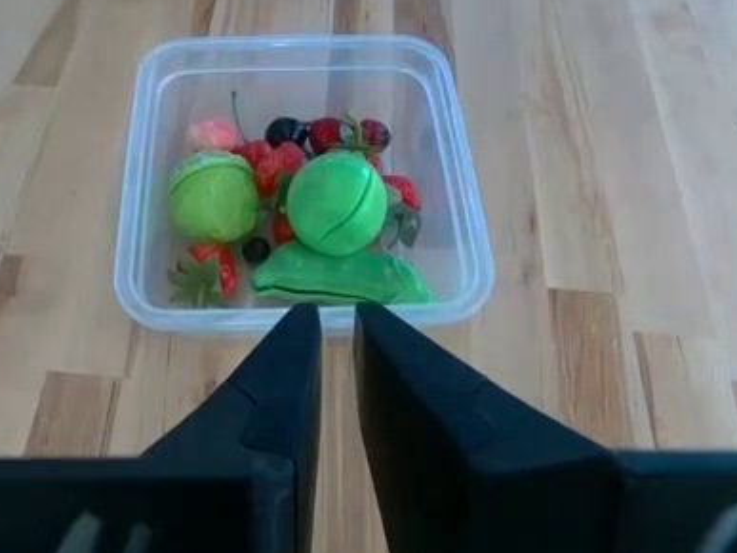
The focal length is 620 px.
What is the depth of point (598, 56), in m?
0.433
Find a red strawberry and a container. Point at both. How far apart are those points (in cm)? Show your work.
Red strawberry: pixel (204, 277), depth ≈ 33.6 cm
Container: pixel (305, 77), depth ≈ 41.7 cm
Difference across the image ≈ 14.0 cm
Depth difference = 41.7 - 33.6 = 8.1 cm
Distance = sqrt(difference across the image^2 + depth difference^2) = sqrt(14.0^2 + 8.1^2) = 16.2 cm
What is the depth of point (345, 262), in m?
0.329
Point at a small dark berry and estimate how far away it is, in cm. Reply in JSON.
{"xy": [256, 250], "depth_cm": 33.9}
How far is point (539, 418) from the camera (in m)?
0.065
